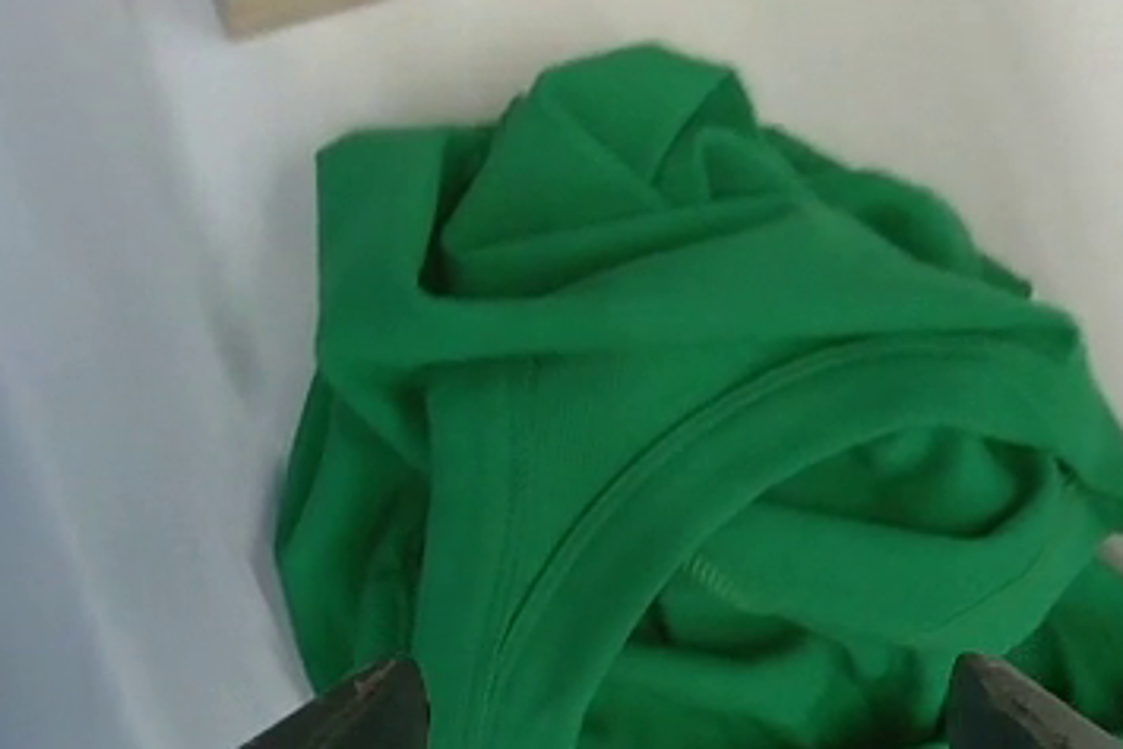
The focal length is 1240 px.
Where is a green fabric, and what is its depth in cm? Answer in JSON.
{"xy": [691, 440], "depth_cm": 27.2}
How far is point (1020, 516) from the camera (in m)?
0.297
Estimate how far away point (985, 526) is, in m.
0.299
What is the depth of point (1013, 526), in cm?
29.5
